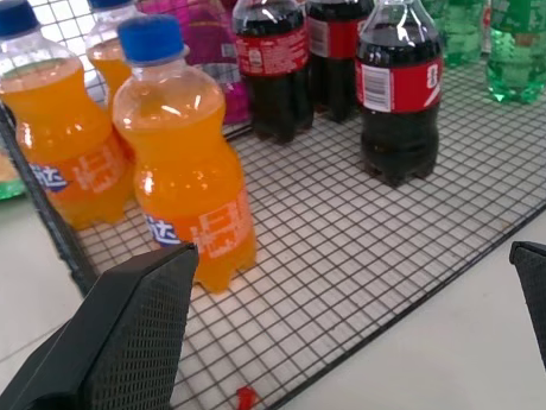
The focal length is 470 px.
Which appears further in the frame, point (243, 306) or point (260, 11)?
point (260, 11)

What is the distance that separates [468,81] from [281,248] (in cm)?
30.3

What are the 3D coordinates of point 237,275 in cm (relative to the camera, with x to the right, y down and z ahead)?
(-2.2, 4.6, 30.8)

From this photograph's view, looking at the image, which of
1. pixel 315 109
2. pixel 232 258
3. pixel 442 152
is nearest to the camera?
pixel 232 258

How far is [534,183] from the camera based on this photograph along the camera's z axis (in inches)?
13.10

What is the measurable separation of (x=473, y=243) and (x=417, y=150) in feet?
0.26

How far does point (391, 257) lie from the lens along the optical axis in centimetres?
29.7

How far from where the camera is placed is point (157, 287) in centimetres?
8.3

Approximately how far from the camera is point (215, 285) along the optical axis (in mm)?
291

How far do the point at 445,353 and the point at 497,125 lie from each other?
254 millimetres

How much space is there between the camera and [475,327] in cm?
24.3

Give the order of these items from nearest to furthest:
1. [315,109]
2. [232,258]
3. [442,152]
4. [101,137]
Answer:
[232,258], [101,137], [442,152], [315,109]

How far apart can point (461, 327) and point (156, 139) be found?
0.19 m

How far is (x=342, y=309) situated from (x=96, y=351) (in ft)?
0.72

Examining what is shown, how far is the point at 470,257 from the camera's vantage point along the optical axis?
28.5 cm

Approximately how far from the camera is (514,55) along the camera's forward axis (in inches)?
15.78

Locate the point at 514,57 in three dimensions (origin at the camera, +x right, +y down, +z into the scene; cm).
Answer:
(21.7, -13.3, 40.2)

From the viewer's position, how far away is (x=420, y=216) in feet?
1.06

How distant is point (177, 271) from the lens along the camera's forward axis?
0.311 feet

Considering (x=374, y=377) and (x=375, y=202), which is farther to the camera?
(x=375, y=202)

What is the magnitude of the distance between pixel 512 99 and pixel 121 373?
457 mm

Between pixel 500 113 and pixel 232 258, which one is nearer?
pixel 232 258

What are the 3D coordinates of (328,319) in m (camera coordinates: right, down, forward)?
(0.032, 0.066, 0.266)
